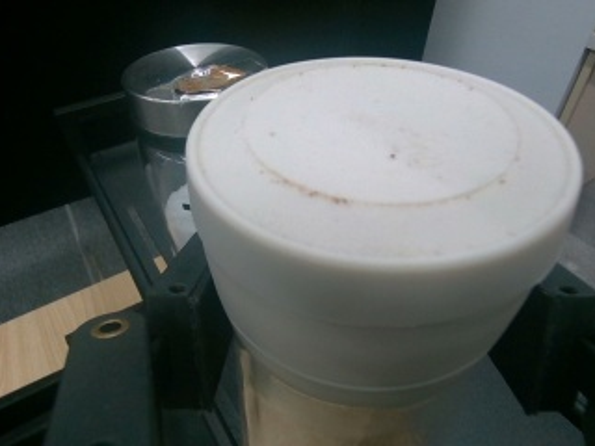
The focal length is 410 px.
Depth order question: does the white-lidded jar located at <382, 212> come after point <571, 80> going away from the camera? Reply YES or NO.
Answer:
NO
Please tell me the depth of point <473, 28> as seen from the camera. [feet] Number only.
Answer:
4.5
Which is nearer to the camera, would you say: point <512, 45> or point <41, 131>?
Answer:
point <41, 131>
